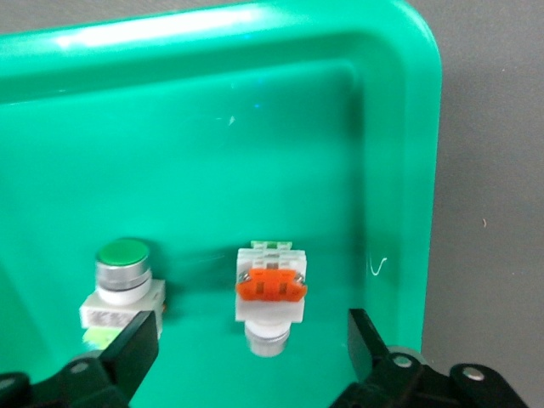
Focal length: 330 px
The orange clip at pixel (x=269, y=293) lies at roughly 7.0 inches from the camera.
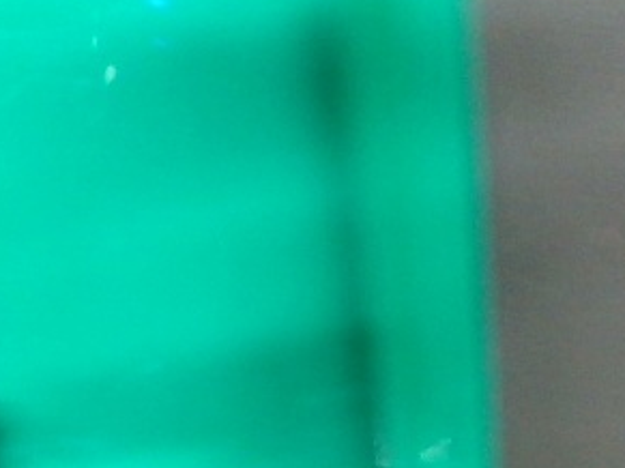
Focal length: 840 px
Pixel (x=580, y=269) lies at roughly 10.2 inches from the camera.
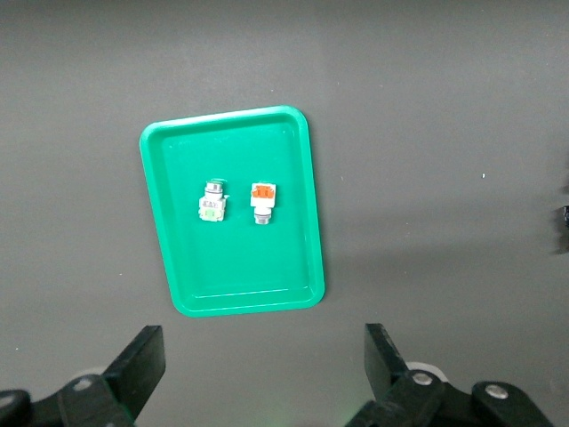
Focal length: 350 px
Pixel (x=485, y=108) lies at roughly 20.7 inches from the camera.
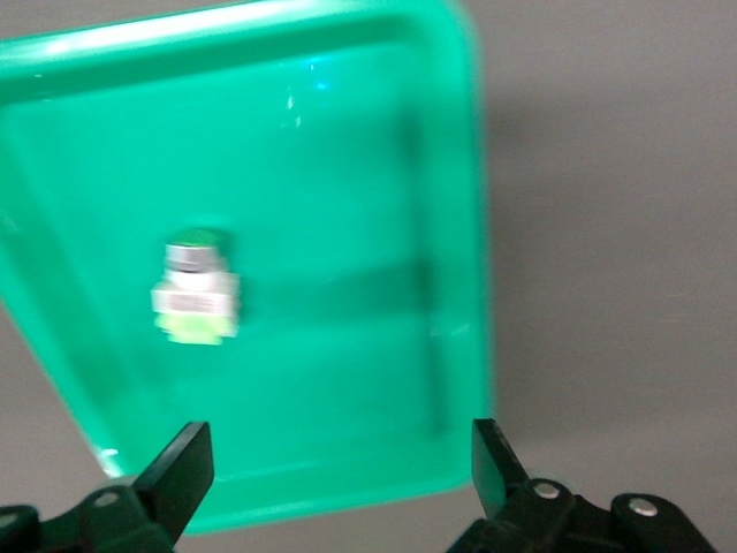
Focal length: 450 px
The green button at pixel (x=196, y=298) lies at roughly 10.2 inches from the camera.
